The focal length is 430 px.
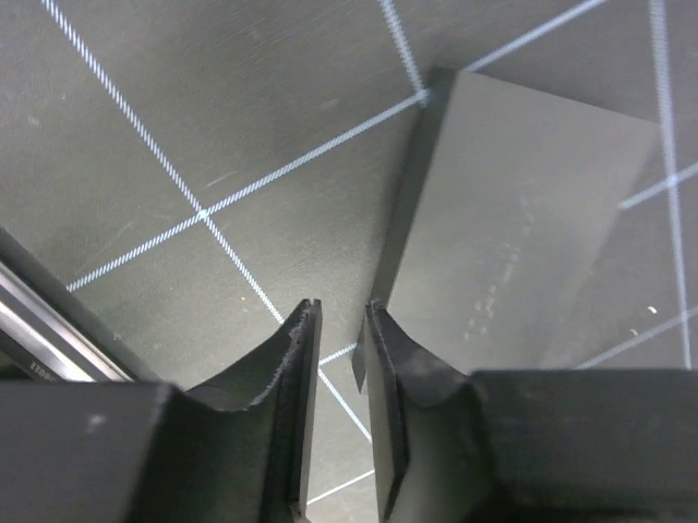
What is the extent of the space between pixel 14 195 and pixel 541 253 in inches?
9.01

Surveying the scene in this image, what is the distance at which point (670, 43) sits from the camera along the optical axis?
19.2 cm

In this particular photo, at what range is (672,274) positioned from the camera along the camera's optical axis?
0.839ft

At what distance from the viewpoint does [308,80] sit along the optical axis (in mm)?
172

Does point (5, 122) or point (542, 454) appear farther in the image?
point (5, 122)

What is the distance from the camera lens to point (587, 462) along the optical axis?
0.099ft

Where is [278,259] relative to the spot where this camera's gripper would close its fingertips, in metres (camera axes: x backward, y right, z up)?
(-0.056, -0.031, 0.020)

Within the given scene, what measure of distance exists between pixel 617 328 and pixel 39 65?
32.4 cm

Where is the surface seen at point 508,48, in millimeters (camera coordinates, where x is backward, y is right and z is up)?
(-180, 67, 92)

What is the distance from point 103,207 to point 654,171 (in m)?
0.268

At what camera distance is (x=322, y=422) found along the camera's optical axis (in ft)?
0.846

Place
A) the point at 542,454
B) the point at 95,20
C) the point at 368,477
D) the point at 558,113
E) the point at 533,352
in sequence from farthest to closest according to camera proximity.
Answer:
1. the point at 368,477
2. the point at 533,352
3. the point at 558,113
4. the point at 95,20
5. the point at 542,454

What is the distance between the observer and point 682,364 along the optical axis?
0.968 ft

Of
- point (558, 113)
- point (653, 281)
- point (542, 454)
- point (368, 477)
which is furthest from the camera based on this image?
point (368, 477)

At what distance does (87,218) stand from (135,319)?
0.053 metres

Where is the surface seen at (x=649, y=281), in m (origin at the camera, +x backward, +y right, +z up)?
(-0.255, 0.180, -0.011)

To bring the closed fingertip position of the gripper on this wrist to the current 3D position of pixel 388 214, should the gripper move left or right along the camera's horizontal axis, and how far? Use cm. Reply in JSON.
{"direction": "right", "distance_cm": 2.2}

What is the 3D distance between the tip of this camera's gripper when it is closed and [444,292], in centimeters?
7.0

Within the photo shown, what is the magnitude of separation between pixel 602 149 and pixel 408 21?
0.323 ft

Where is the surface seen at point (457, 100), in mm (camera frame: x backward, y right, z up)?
(-162, 41, 62)

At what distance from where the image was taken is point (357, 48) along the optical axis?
0.558 ft

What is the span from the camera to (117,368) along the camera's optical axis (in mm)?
217

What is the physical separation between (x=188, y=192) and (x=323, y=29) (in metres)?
0.086

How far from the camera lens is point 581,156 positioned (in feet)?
0.596

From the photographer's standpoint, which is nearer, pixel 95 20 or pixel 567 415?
pixel 567 415

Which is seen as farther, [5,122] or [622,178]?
[622,178]

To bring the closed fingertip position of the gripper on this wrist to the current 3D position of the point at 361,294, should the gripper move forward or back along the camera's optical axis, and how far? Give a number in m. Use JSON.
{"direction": "forward", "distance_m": 0.073}
